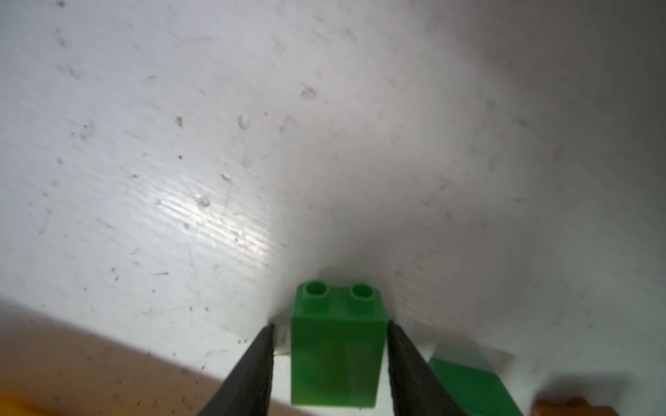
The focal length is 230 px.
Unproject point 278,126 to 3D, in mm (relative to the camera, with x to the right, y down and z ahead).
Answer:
(-17, -23, 73)

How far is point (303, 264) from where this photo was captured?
0.285 feet

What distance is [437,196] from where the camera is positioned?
79 mm

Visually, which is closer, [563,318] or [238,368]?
[238,368]

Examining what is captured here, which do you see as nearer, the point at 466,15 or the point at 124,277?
the point at 466,15

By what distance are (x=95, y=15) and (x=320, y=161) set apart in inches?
2.83

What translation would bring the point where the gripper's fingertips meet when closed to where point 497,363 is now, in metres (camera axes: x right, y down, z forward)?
(0.071, 0.013, 0.005)

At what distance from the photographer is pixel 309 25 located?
6.5cm

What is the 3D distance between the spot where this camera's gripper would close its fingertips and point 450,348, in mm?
50

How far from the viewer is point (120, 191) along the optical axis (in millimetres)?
79

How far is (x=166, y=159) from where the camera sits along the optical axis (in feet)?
0.248

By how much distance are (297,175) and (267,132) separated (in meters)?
0.016

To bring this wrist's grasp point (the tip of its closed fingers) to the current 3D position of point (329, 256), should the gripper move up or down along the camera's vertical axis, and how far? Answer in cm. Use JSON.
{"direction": "up", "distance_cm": 3.2}

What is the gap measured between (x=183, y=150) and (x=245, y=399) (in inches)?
2.80

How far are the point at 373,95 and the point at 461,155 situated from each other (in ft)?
0.110

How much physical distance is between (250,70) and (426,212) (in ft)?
0.229

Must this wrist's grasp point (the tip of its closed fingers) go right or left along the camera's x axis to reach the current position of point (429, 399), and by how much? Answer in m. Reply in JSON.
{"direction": "right", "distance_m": 0.026}

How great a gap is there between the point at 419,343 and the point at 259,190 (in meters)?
0.085

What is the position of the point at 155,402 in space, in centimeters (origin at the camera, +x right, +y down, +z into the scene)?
(-8.2, 8.6, 10.8)

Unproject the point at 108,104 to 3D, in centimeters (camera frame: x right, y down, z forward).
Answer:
(-6.8, -2.8, 7.1)

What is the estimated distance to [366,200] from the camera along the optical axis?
3.14 inches

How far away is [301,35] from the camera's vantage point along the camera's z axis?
0.066 meters

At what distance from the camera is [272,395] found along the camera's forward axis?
4.19 inches

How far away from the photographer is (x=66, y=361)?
0.101m
